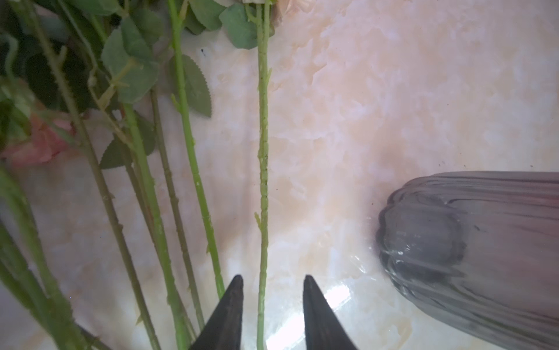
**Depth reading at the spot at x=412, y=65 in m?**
0.200 m, roughly.

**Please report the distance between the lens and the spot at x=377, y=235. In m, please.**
Looks like 0.169 m.

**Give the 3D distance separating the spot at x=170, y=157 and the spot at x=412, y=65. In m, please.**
Around 0.248 m.

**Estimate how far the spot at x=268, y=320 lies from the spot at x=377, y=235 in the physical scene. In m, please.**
Roughly 0.112 m.

